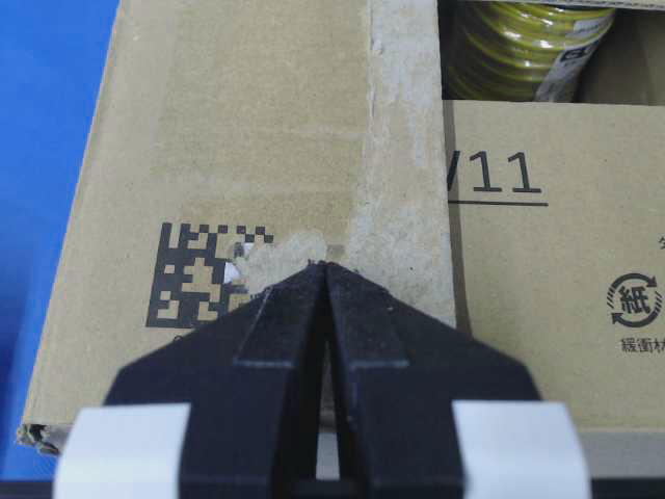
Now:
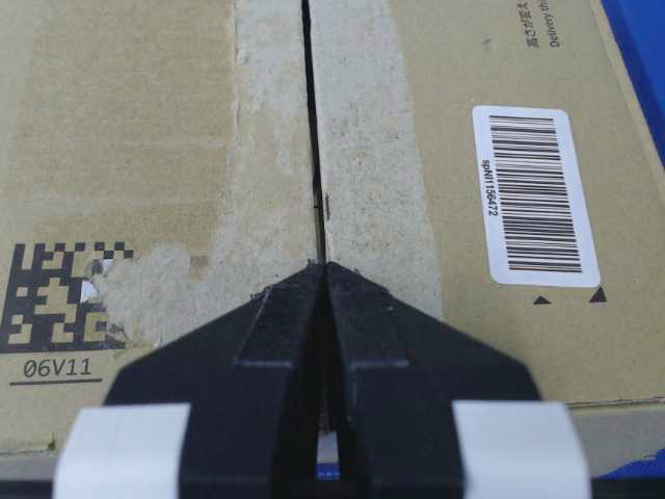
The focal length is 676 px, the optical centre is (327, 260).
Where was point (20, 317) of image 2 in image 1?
[168, 293]
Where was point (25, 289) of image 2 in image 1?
[172, 267]
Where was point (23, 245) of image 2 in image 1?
[170, 224]
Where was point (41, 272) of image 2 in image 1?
[186, 252]
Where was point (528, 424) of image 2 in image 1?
on the gripper
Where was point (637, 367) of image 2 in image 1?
out of view
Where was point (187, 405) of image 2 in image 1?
on the gripper
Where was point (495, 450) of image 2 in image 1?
on the gripper
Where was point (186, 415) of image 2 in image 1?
on the gripper
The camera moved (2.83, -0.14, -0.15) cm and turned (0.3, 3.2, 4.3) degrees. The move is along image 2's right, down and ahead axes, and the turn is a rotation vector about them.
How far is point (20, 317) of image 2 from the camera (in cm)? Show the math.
Match in image 1: (168, 293)
Lens distortion: small
Without the rotation = (168, 293) rotated by (-0.3, -3.2, -4.3) degrees = (131, 311)
Parallax in x = 131 - 20 = 111 px
Pixels from centre = 131 - 327 = -196 px
Depth = (focal length * move right - pixels from centre * move ahead) / parallax = (676 * 2.83 - (-196) * (-0.15)) / 111 = (1913.08 - 29.4) / 111 = 1883.68 / 111 = 17.0 cm
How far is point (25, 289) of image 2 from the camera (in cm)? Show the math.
Match in image 1: (172, 267)
Lens distortion: small
Without the rotation = (172, 267) rotated by (-0.3, -3.2, -4.3) degrees = (133, 284)
Parallax in x = 133 - 25 = 108 px
Pixels from centre = 133 - 327 = -194 px
Depth = (focal length * move right - pixels from centre * move ahead) / parallax = (676 * 2.83 - (-194) * (-0.15)) / 108 = (1913.08 - 29.1) / 108 = 1883.98 / 108 = 17.4 cm
